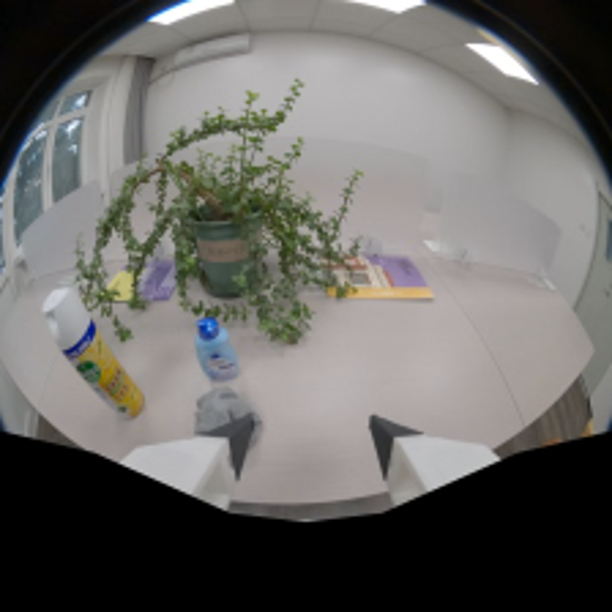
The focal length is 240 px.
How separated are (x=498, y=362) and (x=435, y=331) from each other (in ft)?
0.550

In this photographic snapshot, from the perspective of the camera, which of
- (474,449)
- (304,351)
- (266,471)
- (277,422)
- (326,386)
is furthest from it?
(304,351)

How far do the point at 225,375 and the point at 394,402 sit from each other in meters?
0.250

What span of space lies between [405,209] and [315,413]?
569mm

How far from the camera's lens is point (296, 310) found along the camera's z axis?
40.8 cm

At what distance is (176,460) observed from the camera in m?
0.069

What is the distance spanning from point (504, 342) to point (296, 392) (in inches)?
19.04

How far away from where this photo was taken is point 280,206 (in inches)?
16.20

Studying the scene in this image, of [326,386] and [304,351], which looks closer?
[326,386]

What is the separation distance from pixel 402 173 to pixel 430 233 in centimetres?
43.5

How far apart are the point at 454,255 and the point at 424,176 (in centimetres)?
29.4

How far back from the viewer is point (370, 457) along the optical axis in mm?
252

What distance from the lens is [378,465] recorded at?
24.2cm

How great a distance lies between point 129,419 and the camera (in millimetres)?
251

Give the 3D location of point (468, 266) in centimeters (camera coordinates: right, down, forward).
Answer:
(55.6, -14.2, 67.1)

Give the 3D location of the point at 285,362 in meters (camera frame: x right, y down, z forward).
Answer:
(-0.032, 0.085, 0.368)

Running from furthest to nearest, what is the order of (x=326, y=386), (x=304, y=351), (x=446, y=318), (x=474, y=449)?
(x=446, y=318), (x=304, y=351), (x=326, y=386), (x=474, y=449)

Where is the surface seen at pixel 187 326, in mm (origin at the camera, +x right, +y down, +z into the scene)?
(-225, 36, 412)

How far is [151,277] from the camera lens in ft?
1.709

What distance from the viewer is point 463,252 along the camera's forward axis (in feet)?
2.173

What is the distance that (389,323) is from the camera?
44.4 cm

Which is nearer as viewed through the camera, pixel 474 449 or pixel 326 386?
pixel 474 449

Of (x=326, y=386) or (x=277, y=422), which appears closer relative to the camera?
(x=277, y=422)
